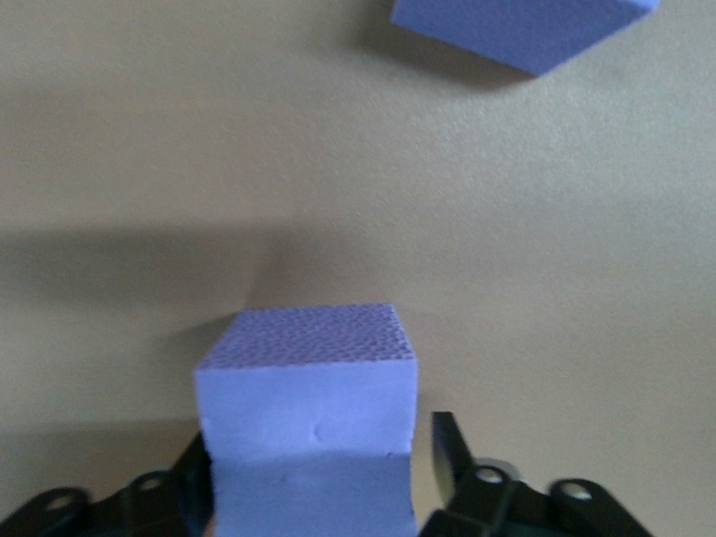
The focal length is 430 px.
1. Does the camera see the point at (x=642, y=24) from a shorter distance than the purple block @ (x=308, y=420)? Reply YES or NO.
NO.
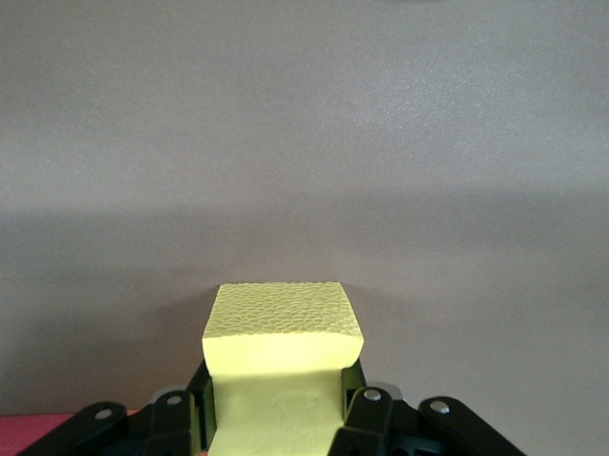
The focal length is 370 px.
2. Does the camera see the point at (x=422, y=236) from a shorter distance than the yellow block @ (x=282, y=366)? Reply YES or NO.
NO.
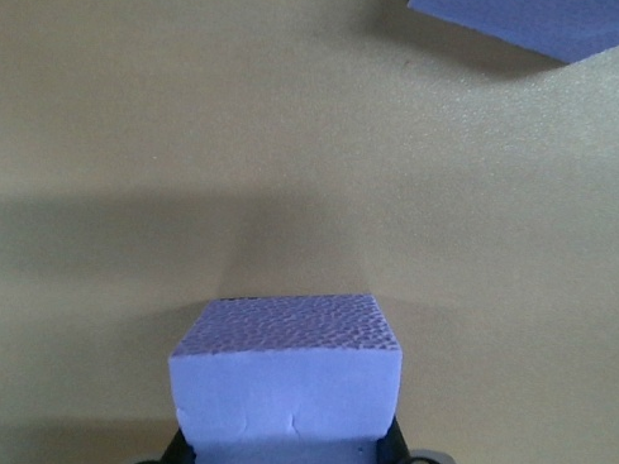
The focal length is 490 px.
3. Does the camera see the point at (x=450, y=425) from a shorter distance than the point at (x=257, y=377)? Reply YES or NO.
NO.
